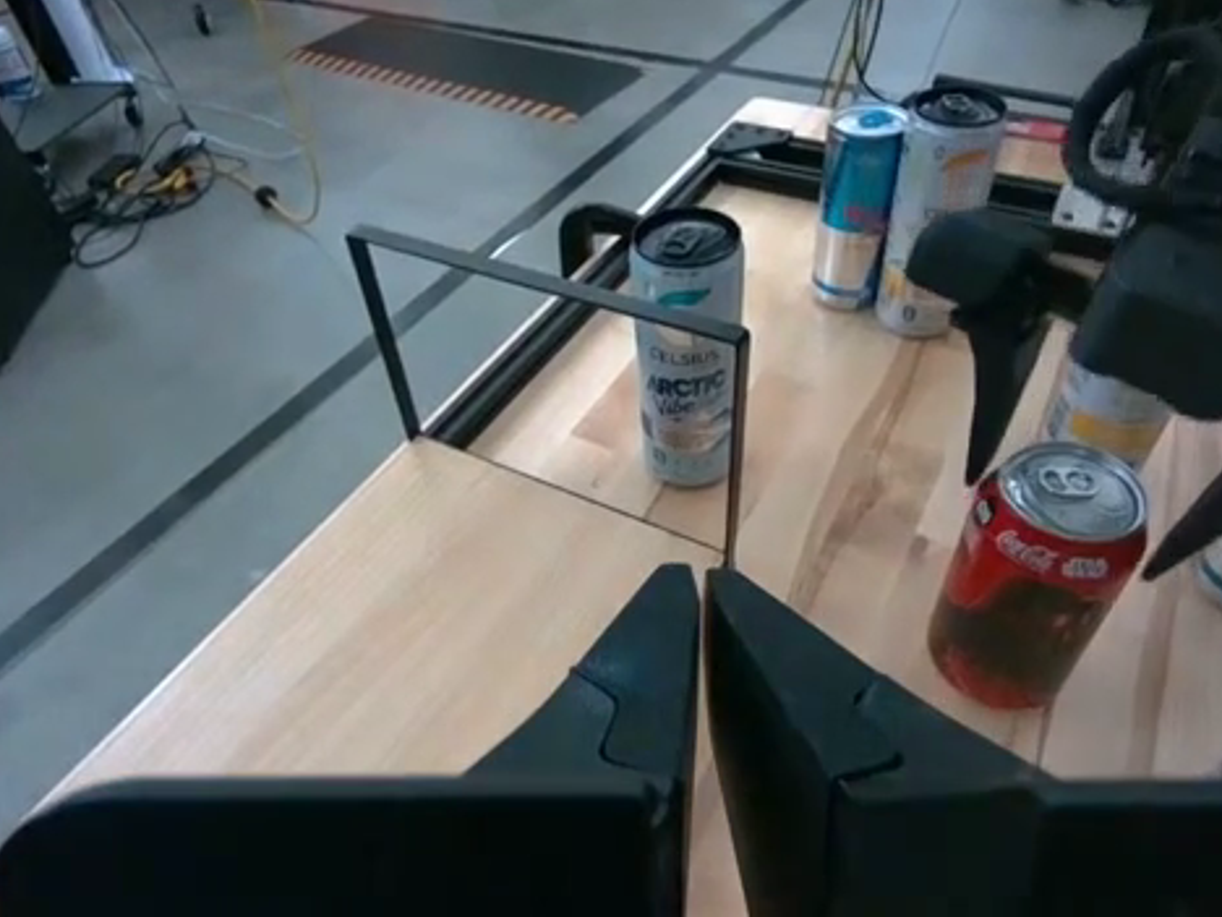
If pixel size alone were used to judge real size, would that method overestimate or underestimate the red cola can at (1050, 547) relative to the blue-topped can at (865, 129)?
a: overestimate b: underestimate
a

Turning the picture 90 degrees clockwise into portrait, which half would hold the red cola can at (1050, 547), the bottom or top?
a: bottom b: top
a

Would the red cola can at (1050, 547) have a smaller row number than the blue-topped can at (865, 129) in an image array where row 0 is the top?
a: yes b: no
b

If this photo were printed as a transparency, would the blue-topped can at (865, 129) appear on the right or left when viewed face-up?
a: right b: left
a

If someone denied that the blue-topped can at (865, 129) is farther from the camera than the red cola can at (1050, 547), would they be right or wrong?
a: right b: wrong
b

